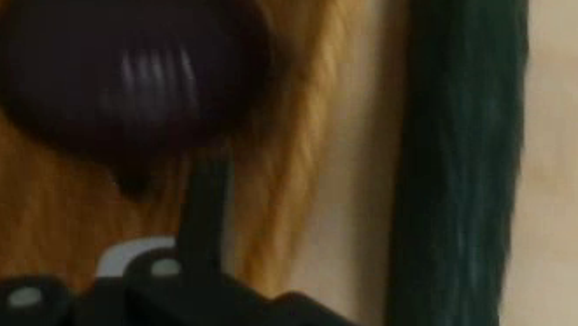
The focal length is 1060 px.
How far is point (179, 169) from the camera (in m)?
0.347
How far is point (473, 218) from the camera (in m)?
0.323
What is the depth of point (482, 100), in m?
0.330
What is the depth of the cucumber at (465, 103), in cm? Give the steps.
Actual size ≈ 3.6 cm
Opposite edges: (407, 98), (523, 108)
Size in pixels = √((523 - 407)² + (108 - 98)²) = 116 px
Distance = focal length × actual size / size in pixels = 1060 × 3.6 / 116 = 32.9 cm
